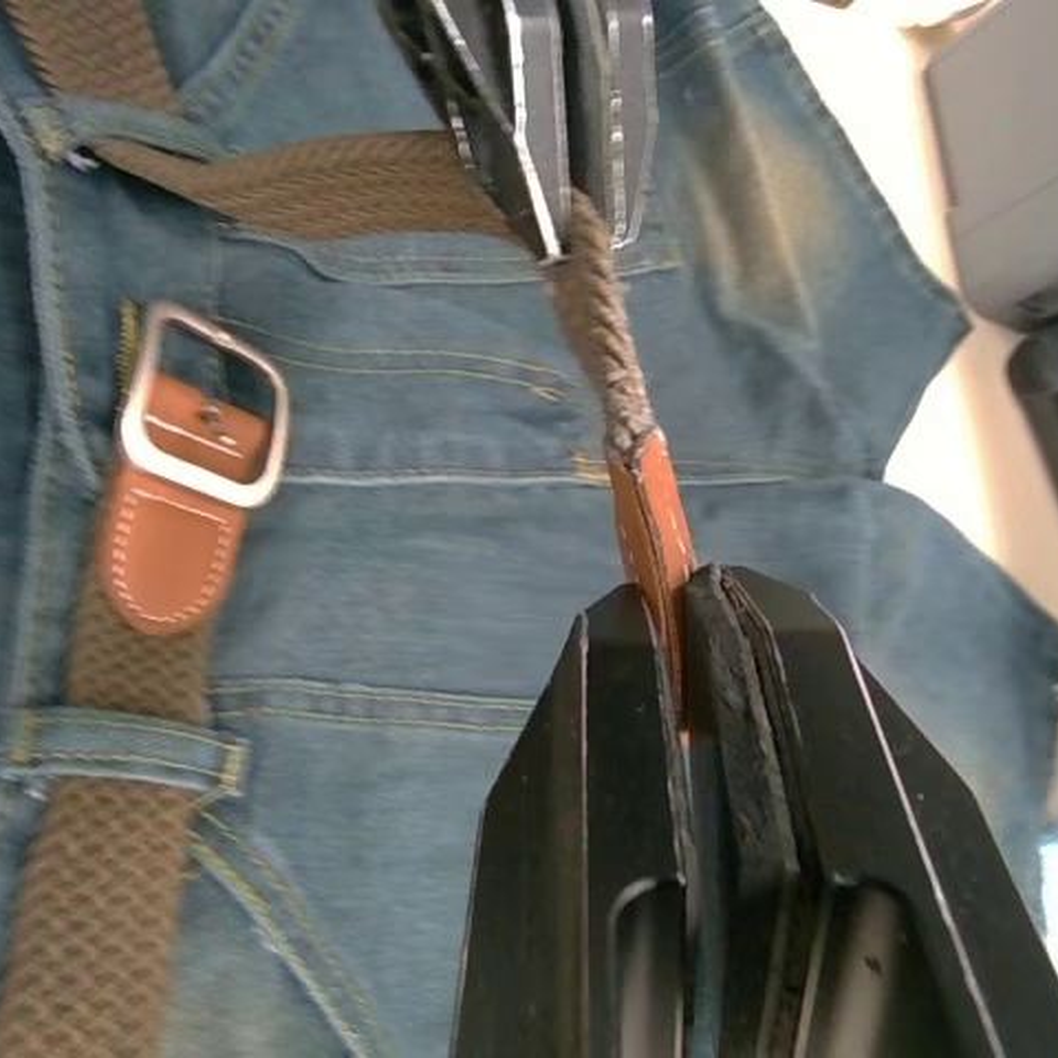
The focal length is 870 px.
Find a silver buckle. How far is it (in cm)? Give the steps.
Position in the image: (239, 494)
Opposite edges: (132, 377), (288, 439)
Apparent size = √((288 - 132)² + (439 - 377)²) = 168 px
Real size ≈ 3.8 cm
Distance = focal length × real size / apparent size = 870 × 3.8 / 168 = 19.7 cm
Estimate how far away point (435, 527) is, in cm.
25.7
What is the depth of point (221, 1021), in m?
0.19
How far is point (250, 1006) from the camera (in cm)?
19.9
